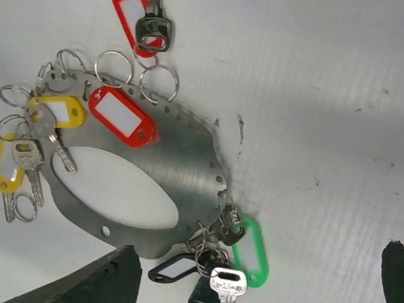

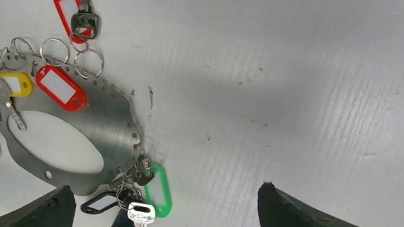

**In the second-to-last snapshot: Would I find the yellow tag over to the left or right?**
left

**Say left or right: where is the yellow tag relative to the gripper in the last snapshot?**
left

